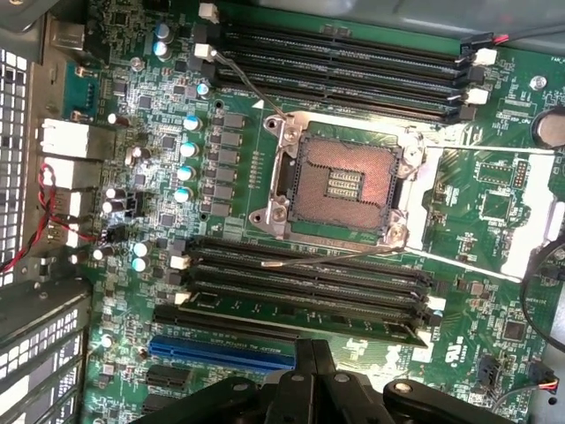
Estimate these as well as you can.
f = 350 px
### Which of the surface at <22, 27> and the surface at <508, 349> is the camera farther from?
the surface at <508, 349>

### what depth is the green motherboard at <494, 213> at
Depth: 208 mm.

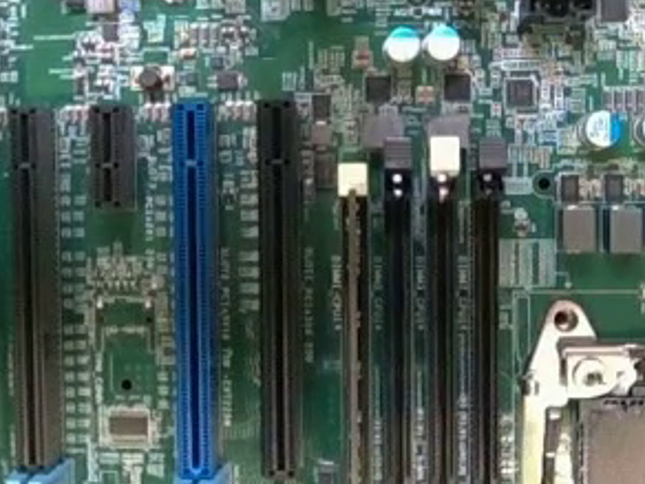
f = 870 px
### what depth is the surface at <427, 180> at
Depth: 203 mm.

